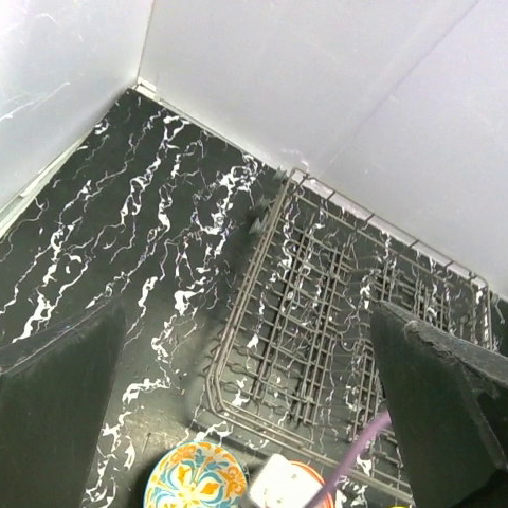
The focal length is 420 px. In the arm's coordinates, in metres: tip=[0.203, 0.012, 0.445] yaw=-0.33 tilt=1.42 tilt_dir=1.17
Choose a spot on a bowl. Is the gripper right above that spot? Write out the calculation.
Bowl: pixel (199, 475)
Where the gripper would land: (103, 439)
Gap right in the image: about 0.119 m
Gap up in the image: about -0.035 m
Image right, in the arm's axes = (cos(yaw), sin(yaw)) = (cos(-0.33), sin(-0.33)) = (0.946, -0.324)
Image up, in the arm's axes = (-sin(yaw), cos(yaw)) = (0.324, 0.946)
Move = gap right * image right + gap up * image up = 0.119 * (0.946, -0.324) + (-0.035) * (0.324, 0.946) = (0.101, -0.072) m
Target = tip + move = (0.203, 0.012) + (0.101, -0.072) = (0.304, -0.060) m
Distance to move = sqrt(0.101^2 + (-0.072)^2) = 0.124 m
Lined up (within 0.02 m)? 0.124 >= 0.02, so no
